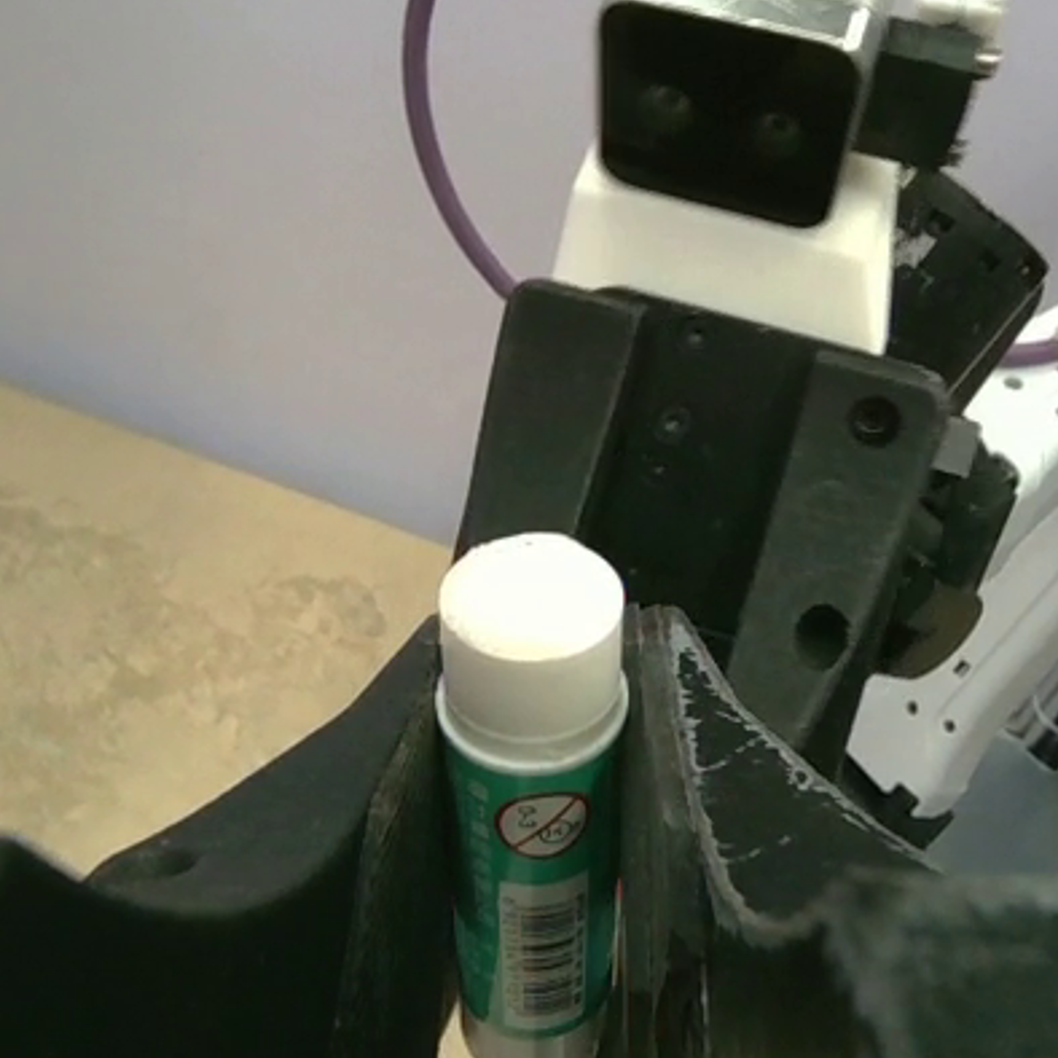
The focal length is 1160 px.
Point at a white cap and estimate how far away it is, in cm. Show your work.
Location: (533, 589)
Endpoints: (531, 535), (531, 742)
Size in the image = 742 − 535 = 207 px
Physical size ≈ 2.0 cm
Distance from the camera = focal length × physical size ÷ size in the image = 1160 × 2.0 ÷ 207 = 11.2 cm
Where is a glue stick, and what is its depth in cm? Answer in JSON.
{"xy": [533, 696], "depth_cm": 10.5}
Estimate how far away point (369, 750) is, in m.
0.098
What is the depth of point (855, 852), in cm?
8.1
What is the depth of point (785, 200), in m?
0.196
